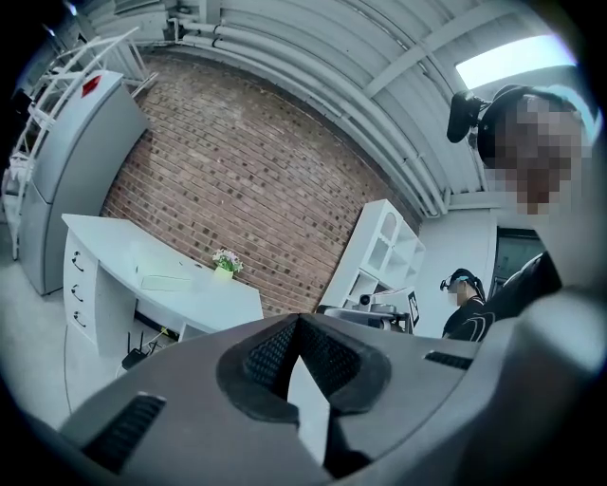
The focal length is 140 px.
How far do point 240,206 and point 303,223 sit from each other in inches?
21.14

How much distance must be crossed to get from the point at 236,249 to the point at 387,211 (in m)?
1.31

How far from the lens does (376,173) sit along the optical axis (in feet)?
4.95

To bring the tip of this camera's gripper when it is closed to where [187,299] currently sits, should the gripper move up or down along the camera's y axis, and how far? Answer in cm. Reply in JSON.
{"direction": "down", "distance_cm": 18.9}

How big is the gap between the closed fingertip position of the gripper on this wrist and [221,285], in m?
0.90

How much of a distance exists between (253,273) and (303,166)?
1015 millimetres

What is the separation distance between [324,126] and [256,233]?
4.193 ft

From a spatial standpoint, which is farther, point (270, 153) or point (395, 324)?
point (270, 153)

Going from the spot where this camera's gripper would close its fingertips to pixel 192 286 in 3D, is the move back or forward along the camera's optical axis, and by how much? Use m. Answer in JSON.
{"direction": "forward", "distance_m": 0.499}

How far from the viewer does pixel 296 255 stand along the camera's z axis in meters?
1.22

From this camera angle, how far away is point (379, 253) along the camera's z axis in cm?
119.7

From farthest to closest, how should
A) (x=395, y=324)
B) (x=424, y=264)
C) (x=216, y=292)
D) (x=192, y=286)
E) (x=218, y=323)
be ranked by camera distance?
(x=424, y=264)
(x=216, y=292)
(x=192, y=286)
(x=218, y=323)
(x=395, y=324)

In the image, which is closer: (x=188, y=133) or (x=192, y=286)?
(x=192, y=286)

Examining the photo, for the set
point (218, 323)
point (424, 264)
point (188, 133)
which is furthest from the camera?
point (424, 264)

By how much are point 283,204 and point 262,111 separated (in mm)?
912

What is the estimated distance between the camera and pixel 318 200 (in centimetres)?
125.8

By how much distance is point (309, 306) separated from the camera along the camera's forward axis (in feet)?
4.29

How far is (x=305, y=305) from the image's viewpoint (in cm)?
129.2

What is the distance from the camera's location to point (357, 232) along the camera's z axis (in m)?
1.30

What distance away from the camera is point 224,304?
0.64 metres

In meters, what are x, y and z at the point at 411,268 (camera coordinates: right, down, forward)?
(1.262, 0.289, 1.403)

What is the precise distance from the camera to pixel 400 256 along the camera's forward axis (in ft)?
4.16

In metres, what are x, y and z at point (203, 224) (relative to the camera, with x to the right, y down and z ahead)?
(-0.727, -0.138, 0.942)

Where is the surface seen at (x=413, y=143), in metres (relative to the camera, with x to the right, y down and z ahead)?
(1.379, -1.229, 1.292)

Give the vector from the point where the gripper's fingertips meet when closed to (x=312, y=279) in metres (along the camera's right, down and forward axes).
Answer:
(0.094, 0.284, 1.186)

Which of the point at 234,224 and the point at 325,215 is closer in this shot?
the point at 234,224

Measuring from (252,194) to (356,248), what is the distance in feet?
3.19
